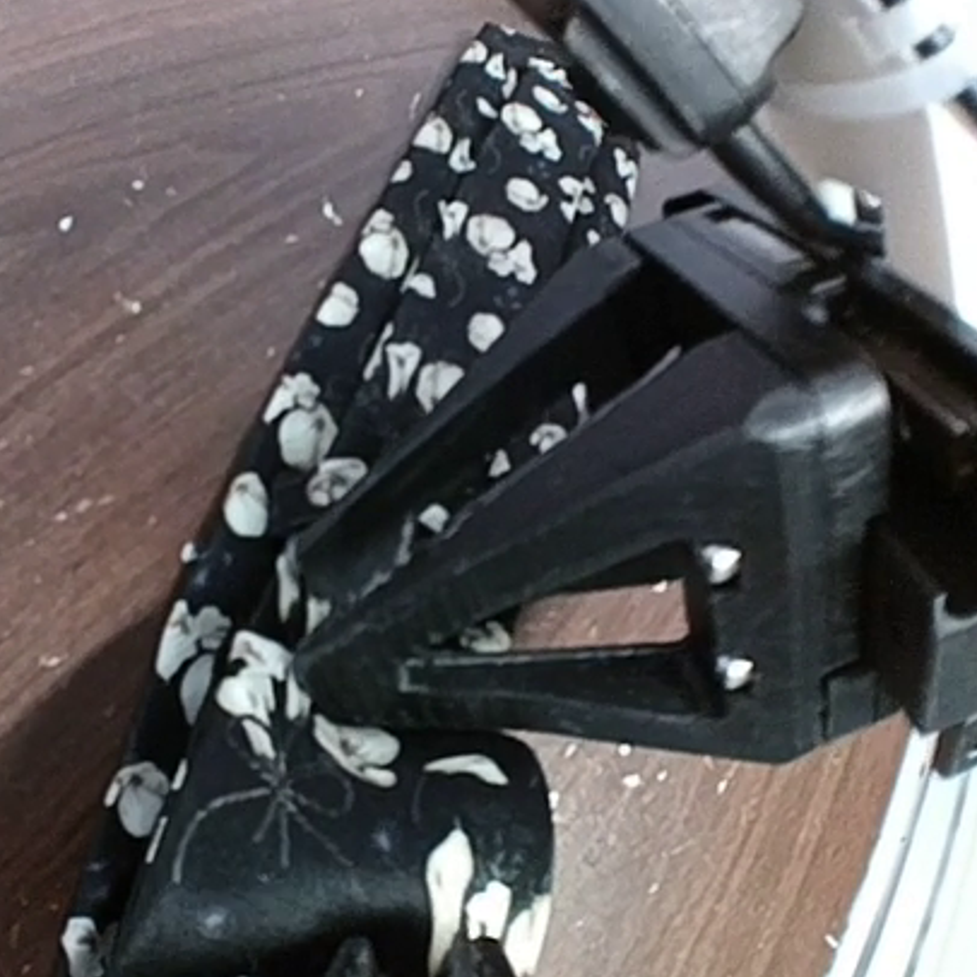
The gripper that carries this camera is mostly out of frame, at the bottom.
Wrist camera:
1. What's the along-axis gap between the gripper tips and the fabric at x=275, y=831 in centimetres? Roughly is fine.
Around 1 cm forward.
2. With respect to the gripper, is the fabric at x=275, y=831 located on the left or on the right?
Going by the photo, left.
